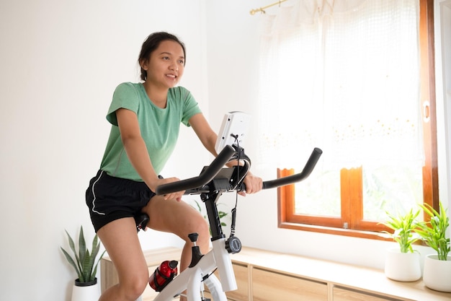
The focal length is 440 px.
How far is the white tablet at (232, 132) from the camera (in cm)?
135.5
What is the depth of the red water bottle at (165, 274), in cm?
173.1
